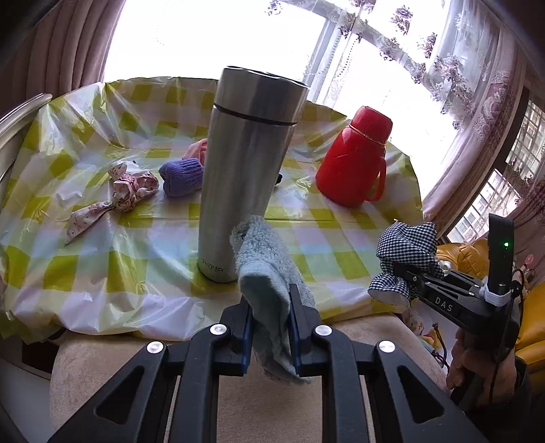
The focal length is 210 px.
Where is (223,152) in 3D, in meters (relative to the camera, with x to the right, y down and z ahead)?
(-0.031, -0.057, 0.135)

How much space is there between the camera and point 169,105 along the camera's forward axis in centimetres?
45.7

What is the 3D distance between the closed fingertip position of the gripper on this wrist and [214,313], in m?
0.105

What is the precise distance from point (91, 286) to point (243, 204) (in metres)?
0.211

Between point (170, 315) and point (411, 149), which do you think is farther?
point (411, 149)

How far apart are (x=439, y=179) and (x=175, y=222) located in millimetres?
1410

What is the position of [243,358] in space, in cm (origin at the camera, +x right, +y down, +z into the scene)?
(-0.9, 4.4, 6.5)

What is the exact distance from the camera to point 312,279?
0.941 ft

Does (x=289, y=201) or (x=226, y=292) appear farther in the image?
(x=289, y=201)

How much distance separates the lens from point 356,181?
0.410m

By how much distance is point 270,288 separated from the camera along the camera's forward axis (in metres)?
0.088

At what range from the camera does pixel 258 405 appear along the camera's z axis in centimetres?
14.7

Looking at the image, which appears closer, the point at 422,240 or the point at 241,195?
the point at 241,195

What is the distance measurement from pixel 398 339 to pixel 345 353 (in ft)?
0.805

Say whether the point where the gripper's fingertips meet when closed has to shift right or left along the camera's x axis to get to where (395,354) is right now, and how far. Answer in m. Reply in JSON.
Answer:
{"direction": "right", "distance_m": 0.045}

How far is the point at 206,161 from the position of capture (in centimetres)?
15.1

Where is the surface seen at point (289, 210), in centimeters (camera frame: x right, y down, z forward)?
(3.7, -4.6, 38.6)

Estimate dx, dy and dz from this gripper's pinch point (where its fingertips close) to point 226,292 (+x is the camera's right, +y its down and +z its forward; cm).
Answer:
(-5.0, 3.2, 10.5)

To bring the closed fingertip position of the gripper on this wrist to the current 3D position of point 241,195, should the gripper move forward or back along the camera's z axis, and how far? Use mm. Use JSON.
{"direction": "forward", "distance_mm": 27}

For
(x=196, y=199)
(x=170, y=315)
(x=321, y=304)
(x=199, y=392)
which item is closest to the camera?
(x=199, y=392)

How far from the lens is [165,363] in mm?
58

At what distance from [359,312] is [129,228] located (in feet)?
1.109

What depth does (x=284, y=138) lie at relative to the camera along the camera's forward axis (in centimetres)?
13.4

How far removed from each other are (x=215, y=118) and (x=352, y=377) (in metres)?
0.157

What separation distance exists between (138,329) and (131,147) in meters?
0.447

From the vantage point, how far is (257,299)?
89 mm

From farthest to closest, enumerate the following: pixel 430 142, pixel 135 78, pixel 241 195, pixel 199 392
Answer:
pixel 430 142 → pixel 135 78 → pixel 241 195 → pixel 199 392
